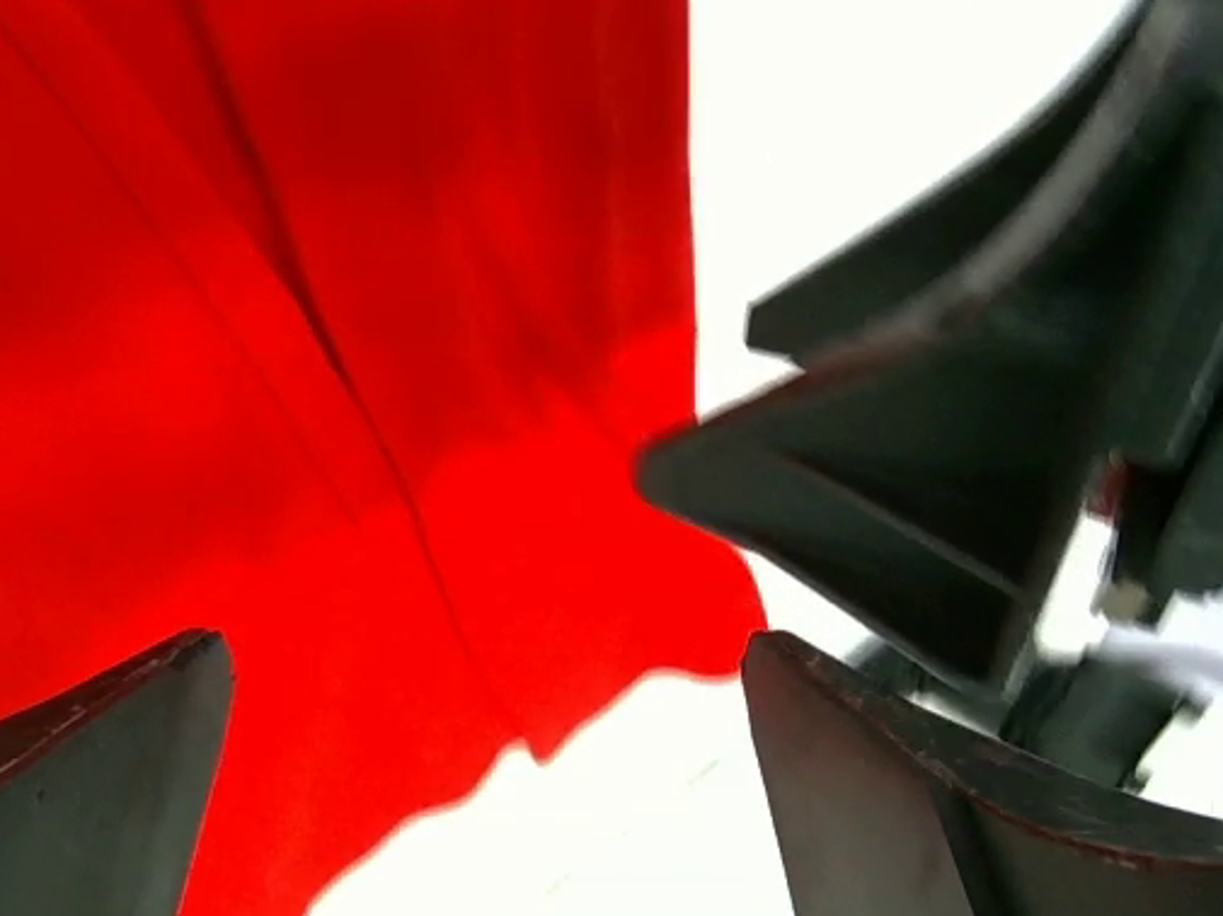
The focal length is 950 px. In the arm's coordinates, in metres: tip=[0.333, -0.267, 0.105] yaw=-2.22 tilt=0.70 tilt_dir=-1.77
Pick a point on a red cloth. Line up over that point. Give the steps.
Red cloth: pixel (233, 289)
Where the gripper would land: (252, 433)
Offset right in the picture: about 0.001 m
Offset up in the picture: about 0.032 m
Picture right, in the arm's axes = (cos(yaw), sin(yaw)) = (cos(-2.22), sin(-2.22)) = (-0.605, -0.797)
Picture up, in the arm's axes = (-sin(yaw), cos(yaw)) = (0.797, -0.605)
Move = offset right * picture right + offset up * picture up = 0.001 * (-0.605, -0.797) + 0.032 * (0.797, -0.605) = (0.025, -0.020) m
New position = tip + move = (0.333, -0.267) + (0.025, -0.020) = (0.358, -0.287) m
Length of the move = sqrt(0.025^2 + (-0.020)^2) = 0.032 m
Lined up before moving (within 0.02 m)? 0.032 >= 0.02, so no
